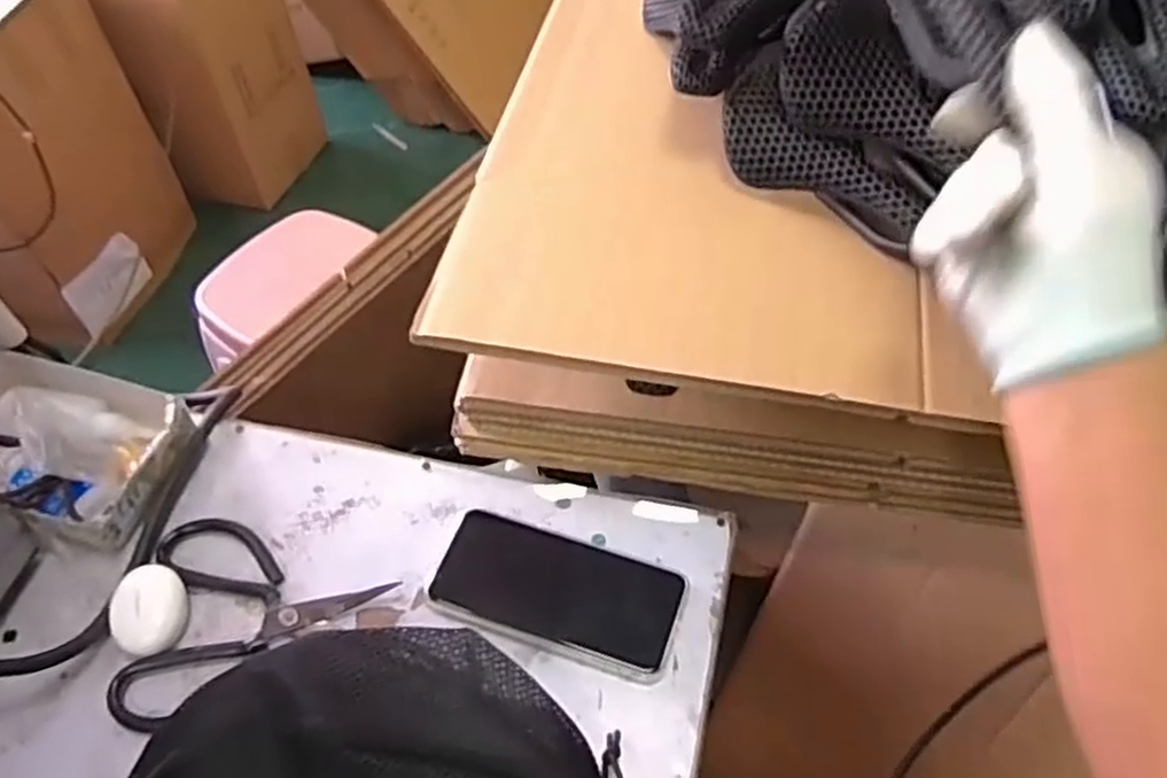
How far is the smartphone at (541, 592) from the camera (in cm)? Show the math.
Opposite edges: (445, 553), (673, 631)
Physical size across the line of sight ~ 16.0 cm
Size in pixels = sqrt((673 - 445)**2 + (631 - 553)**2) = 241 px
Focal length ~ 820 px
Distance from the camera = focal length * physical size / size in pixels = 820 * 16.0 / 241 = 54.4 cm
